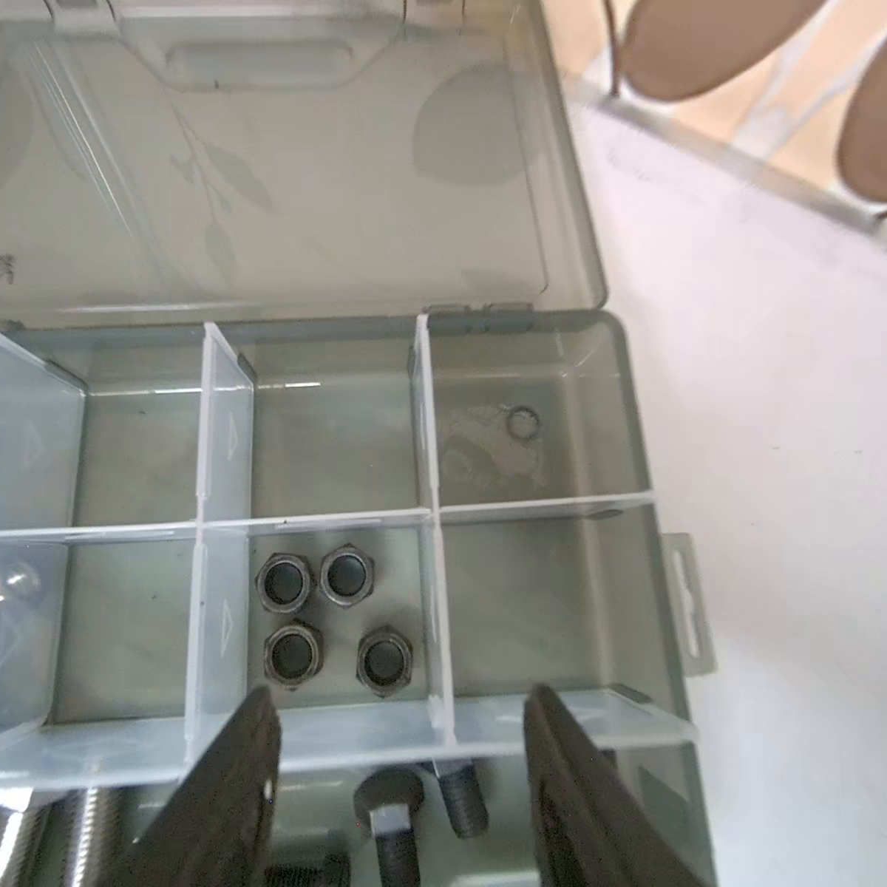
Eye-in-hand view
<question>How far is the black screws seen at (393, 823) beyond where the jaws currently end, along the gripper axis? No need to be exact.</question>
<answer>Around 3 cm</answer>
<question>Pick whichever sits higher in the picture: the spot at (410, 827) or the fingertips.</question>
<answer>The fingertips</answer>
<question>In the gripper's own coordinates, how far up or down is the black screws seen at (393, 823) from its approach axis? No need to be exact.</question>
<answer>9 cm down</answer>
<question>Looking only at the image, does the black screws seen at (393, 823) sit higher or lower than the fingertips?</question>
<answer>Lower</answer>
